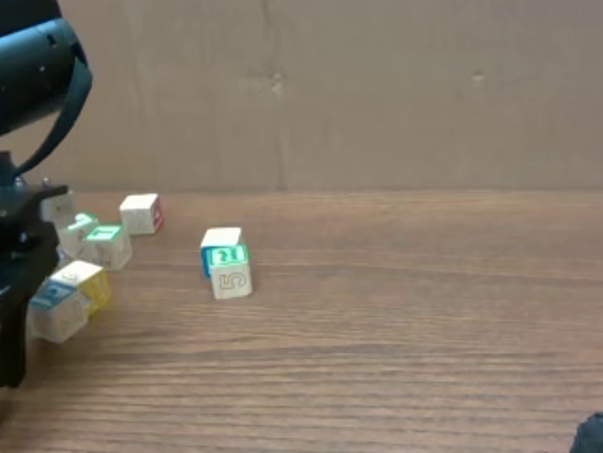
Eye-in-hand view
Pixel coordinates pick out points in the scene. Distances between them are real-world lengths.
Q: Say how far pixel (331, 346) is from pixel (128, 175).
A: 38.4 cm.
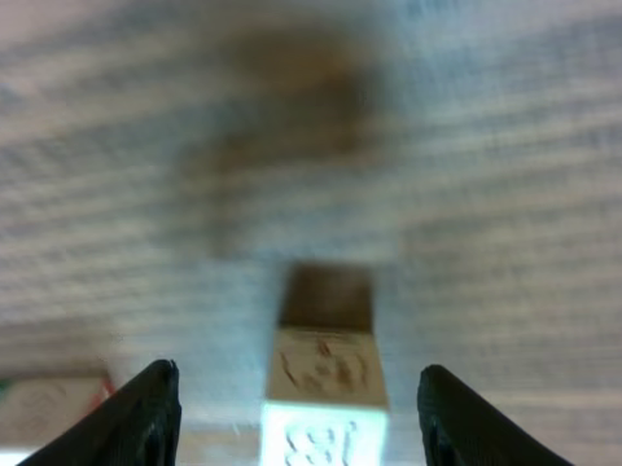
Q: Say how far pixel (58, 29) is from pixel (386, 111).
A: 8.0 cm.
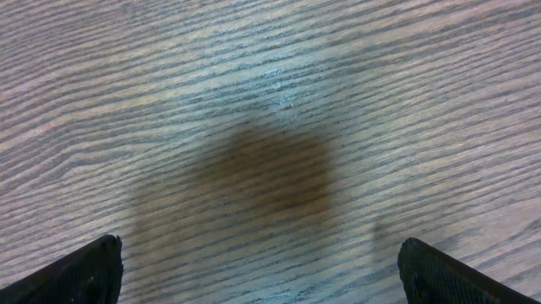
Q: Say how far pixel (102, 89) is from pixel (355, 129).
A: 11.2 cm.
